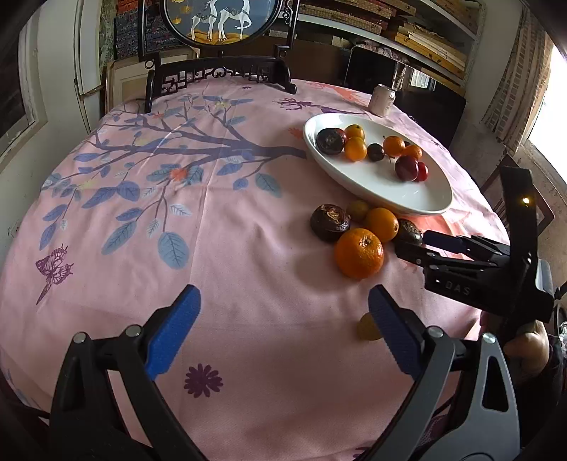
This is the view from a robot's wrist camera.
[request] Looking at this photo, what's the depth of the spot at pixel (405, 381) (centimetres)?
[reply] 12 cm
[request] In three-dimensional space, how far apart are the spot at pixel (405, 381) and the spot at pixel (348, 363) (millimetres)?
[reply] 58 mm
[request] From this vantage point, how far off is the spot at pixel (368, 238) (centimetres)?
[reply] 18 cm
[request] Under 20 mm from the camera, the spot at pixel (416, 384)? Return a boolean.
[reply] false
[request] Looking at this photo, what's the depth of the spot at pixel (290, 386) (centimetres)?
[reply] 12 cm
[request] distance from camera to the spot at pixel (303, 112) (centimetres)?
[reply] 40 cm
